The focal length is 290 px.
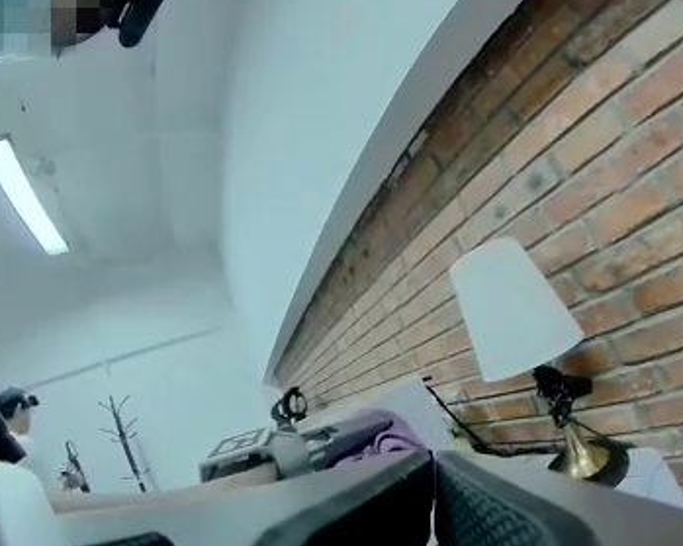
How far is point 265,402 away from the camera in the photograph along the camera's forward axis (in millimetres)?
2964

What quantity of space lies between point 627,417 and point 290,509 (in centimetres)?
51.8

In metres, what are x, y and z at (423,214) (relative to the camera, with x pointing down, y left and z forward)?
(-0.134, -0.178, 0.643)

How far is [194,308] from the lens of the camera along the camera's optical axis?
321.0cm

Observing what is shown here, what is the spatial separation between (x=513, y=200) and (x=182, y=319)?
133.25 inches

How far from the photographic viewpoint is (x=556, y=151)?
0.352 m

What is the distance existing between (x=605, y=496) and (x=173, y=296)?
368.4cm

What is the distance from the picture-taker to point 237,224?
1.977 meters

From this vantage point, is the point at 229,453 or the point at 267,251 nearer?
the point at 229,453

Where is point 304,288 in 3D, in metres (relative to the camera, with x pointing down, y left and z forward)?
(0.058, 0.141, 1.150)

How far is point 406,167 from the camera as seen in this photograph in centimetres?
66.6

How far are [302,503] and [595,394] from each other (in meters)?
0.504

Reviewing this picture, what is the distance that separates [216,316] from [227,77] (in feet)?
7.561

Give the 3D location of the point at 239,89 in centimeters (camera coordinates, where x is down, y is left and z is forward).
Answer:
(-92.8, 55.6, 145.9)

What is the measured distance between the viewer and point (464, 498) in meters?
0.071

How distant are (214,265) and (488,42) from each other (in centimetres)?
349.6

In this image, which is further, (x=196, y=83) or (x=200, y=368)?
(x=200, y=368)

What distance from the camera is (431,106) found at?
1.646ft

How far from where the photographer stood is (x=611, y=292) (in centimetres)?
30.3

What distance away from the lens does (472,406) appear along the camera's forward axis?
23.59 inches

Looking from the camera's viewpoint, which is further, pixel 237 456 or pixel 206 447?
pixel 206 447

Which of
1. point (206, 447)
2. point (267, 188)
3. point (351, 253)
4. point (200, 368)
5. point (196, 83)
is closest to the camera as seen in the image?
point (351, 253)

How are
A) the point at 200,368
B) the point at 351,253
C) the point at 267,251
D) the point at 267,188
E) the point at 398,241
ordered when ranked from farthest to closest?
the point at 200,368 > the point at 267,251 > the point at 267,188 > the point at 351,253 > the point at 398,241
